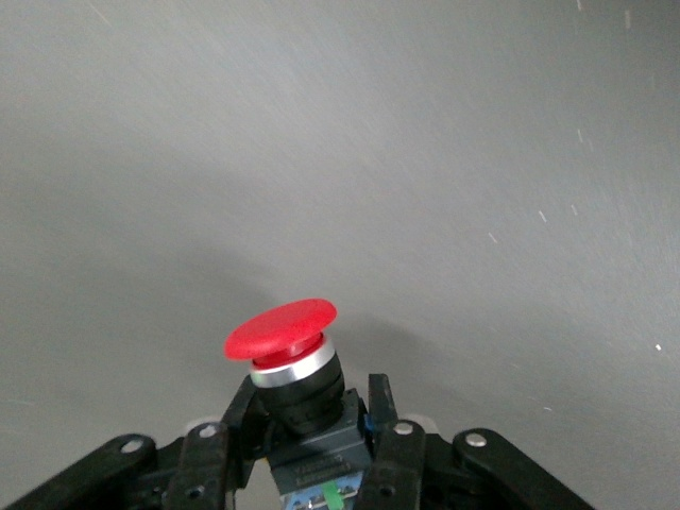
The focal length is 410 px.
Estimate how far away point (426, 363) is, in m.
0.213
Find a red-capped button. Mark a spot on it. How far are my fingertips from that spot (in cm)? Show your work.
Where the fingertips would meet: at (317, 415), depth ≈ 16.4 cm
Red-capped button: at (284, 334), depth ≈ 12.3 cm
Ahead = object depth - fingertip depth = 12.3 - 16.4 = -4.1 cm
Right of the fingertips ≈ -0.7 cm
Down from the fingertips ≈ -4.0 cm
Distance = √(ahead² + right² + down²) = √((-4.1)² + (-0.7)² + (-4.0)²) = 5.8 cm
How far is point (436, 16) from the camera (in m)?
0.193
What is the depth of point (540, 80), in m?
0.191
